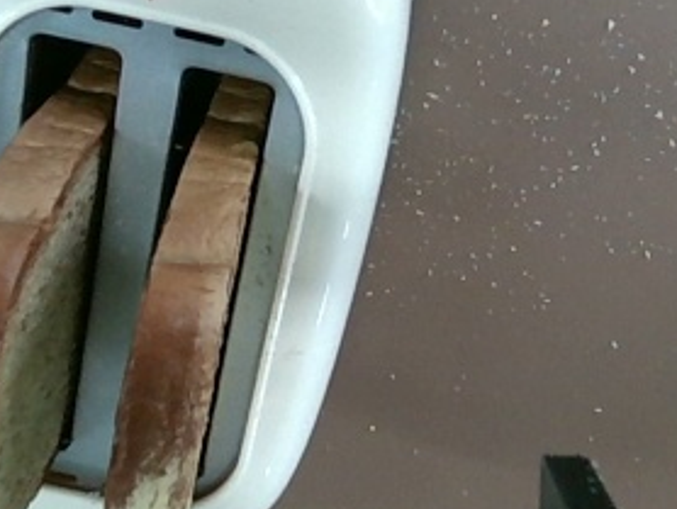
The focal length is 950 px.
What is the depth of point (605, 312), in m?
0.434
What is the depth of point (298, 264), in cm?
25.7
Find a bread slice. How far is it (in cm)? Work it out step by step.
Pixel: (178, 339)
Edge pixels: (135, 334), (221, 351)
Apparent size = sqrt((221 - 135)^2 + (351 - 334)^2) = 88 px
True size ≈ 1.8 cm
Distance = focal length * true size / apparent size = 950 * 1.8 / 88 = 19.4 cm
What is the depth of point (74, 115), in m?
0.253
